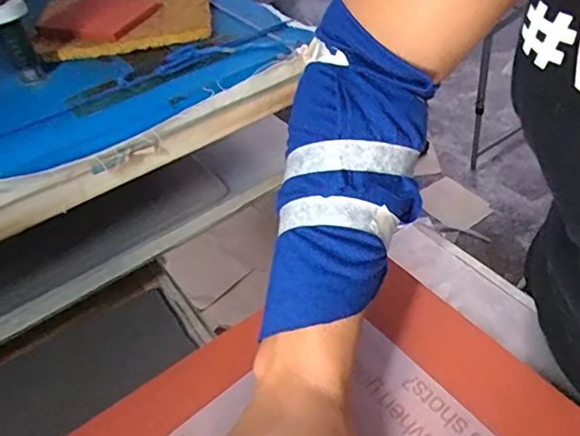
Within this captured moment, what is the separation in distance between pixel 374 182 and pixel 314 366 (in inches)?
4.36

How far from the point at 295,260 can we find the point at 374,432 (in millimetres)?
120

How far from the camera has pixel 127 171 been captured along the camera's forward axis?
1.397 ft

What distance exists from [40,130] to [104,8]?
19.8 centimetres

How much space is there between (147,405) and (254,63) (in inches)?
11.02

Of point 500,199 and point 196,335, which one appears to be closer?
point 196,335

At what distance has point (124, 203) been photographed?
527 millimetres

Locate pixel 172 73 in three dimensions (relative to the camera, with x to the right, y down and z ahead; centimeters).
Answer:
(-9.7, -12.1, 44.4)

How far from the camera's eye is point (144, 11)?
0.524 m

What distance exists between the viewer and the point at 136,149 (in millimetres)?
418

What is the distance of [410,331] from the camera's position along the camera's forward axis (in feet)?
1.234

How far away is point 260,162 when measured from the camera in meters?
0.562

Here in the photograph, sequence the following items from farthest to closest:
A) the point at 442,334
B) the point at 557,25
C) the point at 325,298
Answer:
the point at 442,334, the point at 325,298, the point at 557,25

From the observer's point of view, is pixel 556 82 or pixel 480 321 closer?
pixel 556 82

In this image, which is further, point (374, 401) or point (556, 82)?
point (374, 401)

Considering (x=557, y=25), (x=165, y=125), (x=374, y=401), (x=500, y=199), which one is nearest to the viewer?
(x=557, y=25)

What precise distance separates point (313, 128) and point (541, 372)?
8.82 inches

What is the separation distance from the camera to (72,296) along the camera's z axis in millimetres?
487

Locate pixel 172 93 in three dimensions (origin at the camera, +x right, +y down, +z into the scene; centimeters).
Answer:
(-9.3, -9.9, 42.4)

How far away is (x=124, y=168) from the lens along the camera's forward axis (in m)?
0.423

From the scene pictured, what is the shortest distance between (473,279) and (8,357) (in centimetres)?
43.4

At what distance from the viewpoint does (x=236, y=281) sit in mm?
1656

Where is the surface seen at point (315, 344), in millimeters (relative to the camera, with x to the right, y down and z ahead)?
(14, 69, 289)
